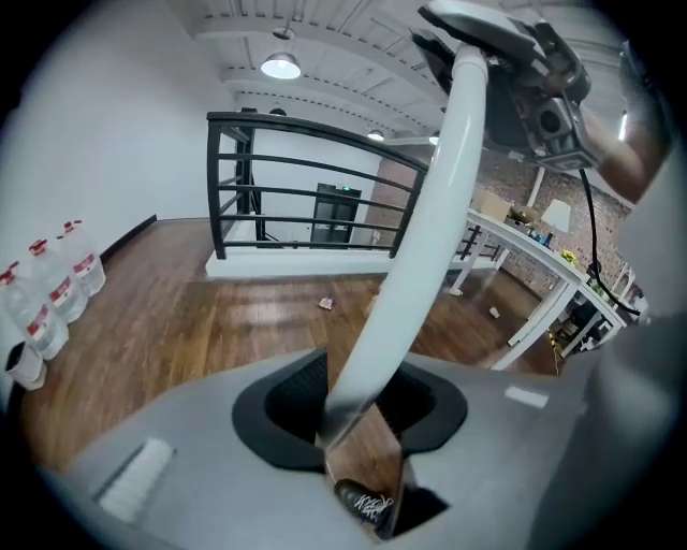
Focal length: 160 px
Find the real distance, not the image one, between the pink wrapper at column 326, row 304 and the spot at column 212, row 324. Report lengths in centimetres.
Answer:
Approximately 65.6 cm
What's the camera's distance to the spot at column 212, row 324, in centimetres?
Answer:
Approximately 67.3 cm
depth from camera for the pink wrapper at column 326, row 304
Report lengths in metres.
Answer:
Approximately 0.989 m
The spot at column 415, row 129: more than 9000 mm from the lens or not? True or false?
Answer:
False
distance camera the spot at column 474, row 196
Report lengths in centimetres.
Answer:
Approximately 83.7 cm
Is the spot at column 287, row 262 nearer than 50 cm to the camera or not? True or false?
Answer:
False
